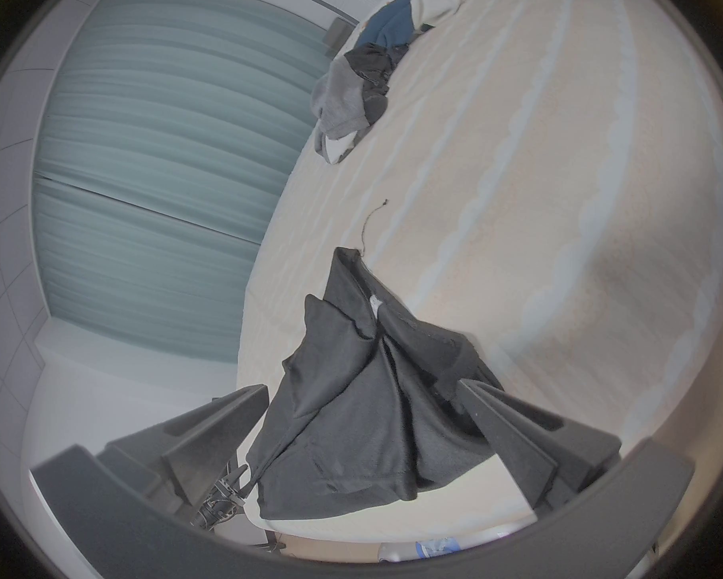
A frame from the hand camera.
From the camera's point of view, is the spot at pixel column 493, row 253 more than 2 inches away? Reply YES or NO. YES
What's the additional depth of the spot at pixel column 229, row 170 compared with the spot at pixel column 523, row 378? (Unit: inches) about 43 inches
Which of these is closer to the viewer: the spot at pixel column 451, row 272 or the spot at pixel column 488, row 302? the spot at pixel column 488, row 302
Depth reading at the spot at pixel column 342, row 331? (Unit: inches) about 8 inches
